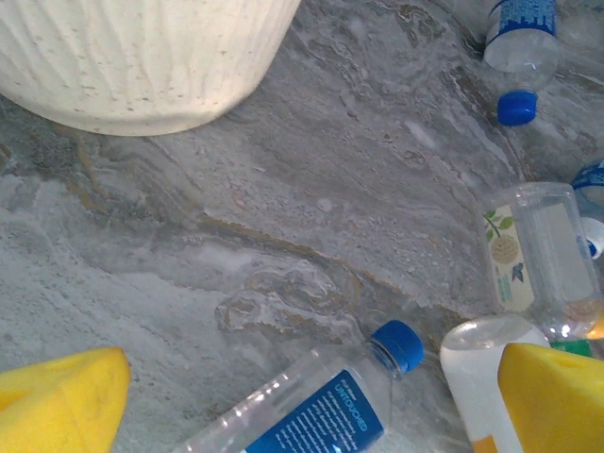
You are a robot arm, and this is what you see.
Which has the larger depth value, the spot at pixel (x=101, y=168) or the blue-capped bottle at pixel (x=330, y=420)?
The spot at pixel (x=101, y=168)
Any idea how far the spot at pixel (x=454, y=369) is from the blue-capped bottle at pixel (x=330, y=420)? No need to be exact.
9 centimetres
please estimate depth for the spot at pixel (x=290, y=406)
No need to be exact.
19 centimetres
Which is nearest the camera out of the spot at pixel (x=11, y=170) and the spot at pixel (x=559, y=370)?
The spot at pixel (x=559, y=370)
Judging from the image, how far is the spot at pixel (x=270, y=144) from the spot at pixel (x=11, y=170)? No need to be exact.
16 centimetres
